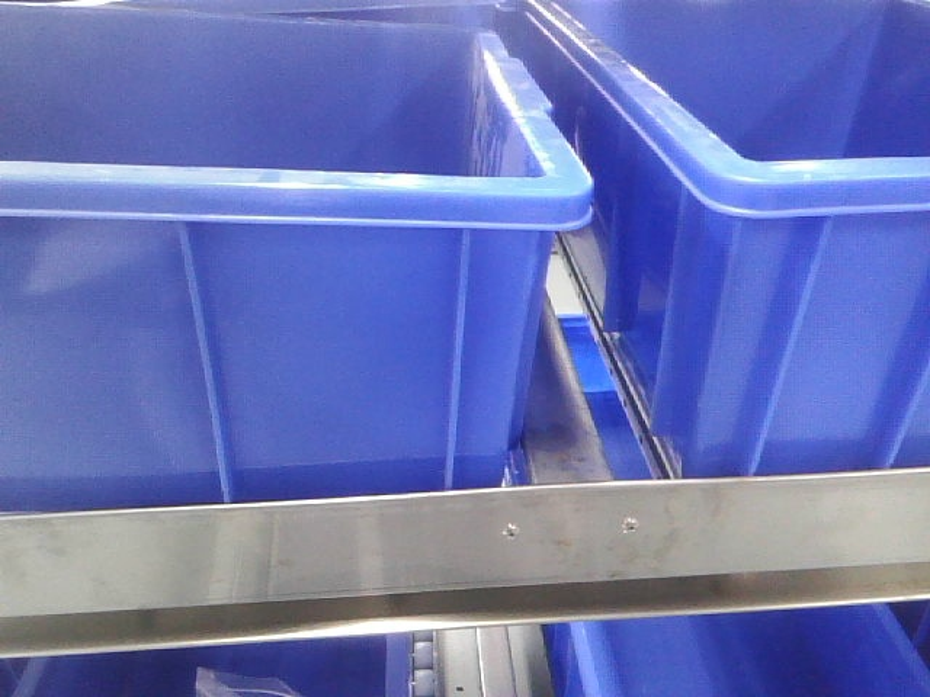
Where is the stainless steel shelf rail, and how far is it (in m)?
(208, 574), 0.344 m
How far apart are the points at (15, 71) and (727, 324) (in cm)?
53.8
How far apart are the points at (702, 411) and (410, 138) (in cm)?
35.0
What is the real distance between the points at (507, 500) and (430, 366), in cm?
7.5
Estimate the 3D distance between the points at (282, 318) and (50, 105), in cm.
39.6
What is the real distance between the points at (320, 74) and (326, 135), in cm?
4.6
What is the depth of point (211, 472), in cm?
32.7
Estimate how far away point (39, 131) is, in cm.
55.1
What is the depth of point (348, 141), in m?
0.572
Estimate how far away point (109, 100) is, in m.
0.544
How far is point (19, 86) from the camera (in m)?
0.536
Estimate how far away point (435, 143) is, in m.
0.580
